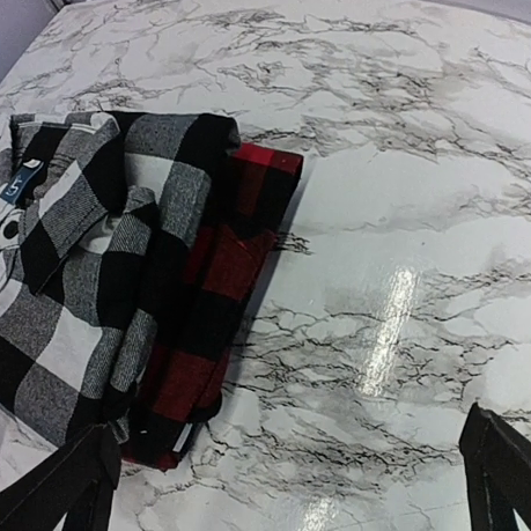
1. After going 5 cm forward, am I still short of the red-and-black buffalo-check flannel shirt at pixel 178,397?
yep
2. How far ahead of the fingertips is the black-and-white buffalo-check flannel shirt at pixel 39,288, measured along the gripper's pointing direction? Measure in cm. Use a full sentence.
Along the tool axis, the black-and-white buffalo-check flannel shirt at pixel 39,288 sits beyond the tool tip by 10.2 cm.
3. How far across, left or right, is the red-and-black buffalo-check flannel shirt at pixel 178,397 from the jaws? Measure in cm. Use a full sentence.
Compared with the fingertips, the red-and-black buffalo-check flannel shirt at pixel 178,397 sits off to the side by 5.3 cm to the left.
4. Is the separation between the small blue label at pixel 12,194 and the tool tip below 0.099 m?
nope
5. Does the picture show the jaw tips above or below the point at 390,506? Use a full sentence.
In the picture, the jaw tips are above the point at 390,506.
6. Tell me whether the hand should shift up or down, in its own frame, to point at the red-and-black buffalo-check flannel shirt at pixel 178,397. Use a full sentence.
In the gripper's frame, the vertical direction toward the red-and-black buffalo-check flannel shirt at pixel 178,397 is down.
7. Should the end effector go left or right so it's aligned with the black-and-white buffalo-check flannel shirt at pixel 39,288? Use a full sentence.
The black-and-white buffalo-check flannel shirt at pixel 39,288 lies to the gripper's left.
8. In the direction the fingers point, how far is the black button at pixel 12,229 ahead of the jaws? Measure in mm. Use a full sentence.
In the gripper's forward direction, the gap from the tips to the black button at pixel 12,229 measures 137 mm.
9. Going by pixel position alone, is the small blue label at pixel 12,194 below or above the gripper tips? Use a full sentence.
The small blue label at pixel 12,194 appears above the gripper tips in the photo.
